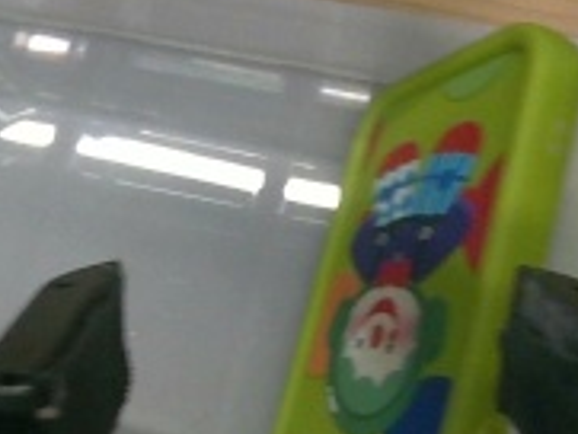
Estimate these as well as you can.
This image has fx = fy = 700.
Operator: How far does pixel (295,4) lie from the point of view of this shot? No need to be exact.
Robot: The camera is 23 cm from pixel (295,4).
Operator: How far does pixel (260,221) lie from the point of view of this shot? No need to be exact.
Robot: The camera is 22 cm from pixel (260,221).
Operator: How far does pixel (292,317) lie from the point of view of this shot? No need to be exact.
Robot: The camera is 21 cm from pixel (292,317).
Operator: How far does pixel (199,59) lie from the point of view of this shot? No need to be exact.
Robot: The camera is 23 cm from pixel (199,59).
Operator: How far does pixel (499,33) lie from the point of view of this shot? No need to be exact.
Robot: The camera is 16 cm from pixel (499,33).
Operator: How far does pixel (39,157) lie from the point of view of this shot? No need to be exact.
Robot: The camera is 23 cm from pixel (39,157).
